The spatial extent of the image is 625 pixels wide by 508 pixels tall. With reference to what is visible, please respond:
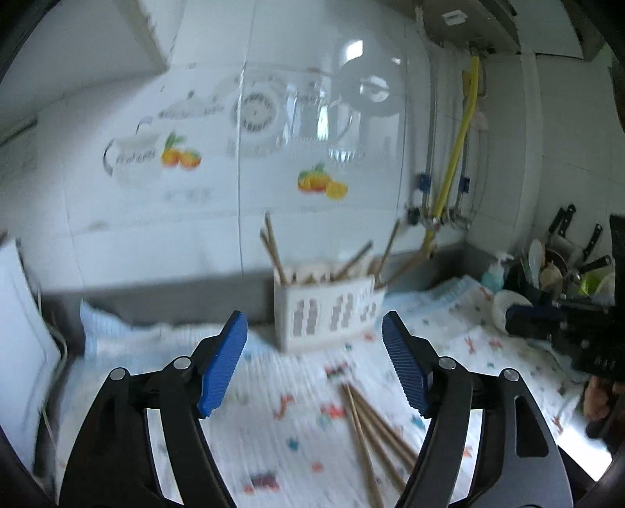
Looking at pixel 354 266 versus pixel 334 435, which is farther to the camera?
pixel 354 266

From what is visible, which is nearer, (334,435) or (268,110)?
(334,435)

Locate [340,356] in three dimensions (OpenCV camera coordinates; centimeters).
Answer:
(4.4, 17.8, 38.5)

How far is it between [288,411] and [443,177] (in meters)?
0.60

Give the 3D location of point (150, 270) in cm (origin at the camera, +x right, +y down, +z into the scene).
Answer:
(-28.2, 3.1, 34.4)

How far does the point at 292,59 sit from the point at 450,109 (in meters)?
0.41

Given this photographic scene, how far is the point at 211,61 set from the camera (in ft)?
0.85

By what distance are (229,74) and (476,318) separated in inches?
27.92

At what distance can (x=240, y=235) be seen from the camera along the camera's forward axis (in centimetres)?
39.1

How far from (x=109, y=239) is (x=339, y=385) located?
0.44 metres

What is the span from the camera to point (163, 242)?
1.114 feet

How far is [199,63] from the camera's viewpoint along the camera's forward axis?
0.827 feet

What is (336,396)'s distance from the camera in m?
0.31

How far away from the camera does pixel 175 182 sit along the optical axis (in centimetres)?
31.4

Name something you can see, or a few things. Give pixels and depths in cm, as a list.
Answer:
- soap bottle (494, 273): 50.2 cm
- white slotted utensil holder (328, 308): 35.9 cm
- yellow hose (457, 156): 44.1 cm
- patterned cloth (273, 410): 27.8 cm

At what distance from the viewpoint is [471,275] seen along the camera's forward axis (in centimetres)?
62.9

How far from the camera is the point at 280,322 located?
1.178ft

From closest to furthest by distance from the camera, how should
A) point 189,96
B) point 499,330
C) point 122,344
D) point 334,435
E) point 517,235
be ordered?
point 334,435
point 189,96
point 122,344
point 499,330
point 517,235
